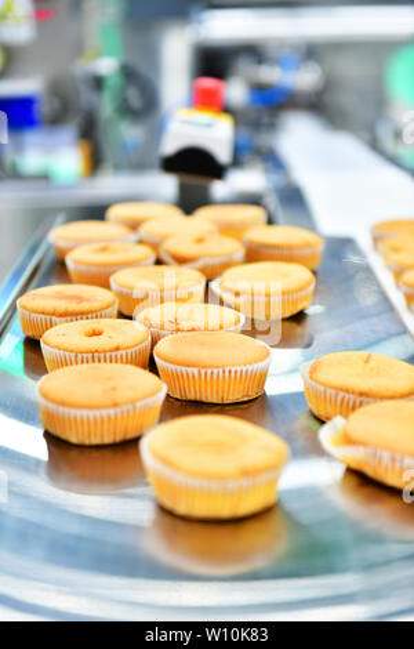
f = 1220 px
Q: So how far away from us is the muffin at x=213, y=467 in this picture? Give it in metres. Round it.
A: 0.58 metres
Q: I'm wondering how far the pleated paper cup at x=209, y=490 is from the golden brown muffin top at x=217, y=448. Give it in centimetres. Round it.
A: 3 centimetres
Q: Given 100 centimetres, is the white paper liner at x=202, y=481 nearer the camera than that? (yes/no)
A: yes
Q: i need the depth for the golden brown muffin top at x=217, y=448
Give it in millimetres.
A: 595 millimetres
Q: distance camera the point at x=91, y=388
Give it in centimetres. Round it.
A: 66 centimetres
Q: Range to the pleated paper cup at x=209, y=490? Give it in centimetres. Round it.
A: 58 centimetres
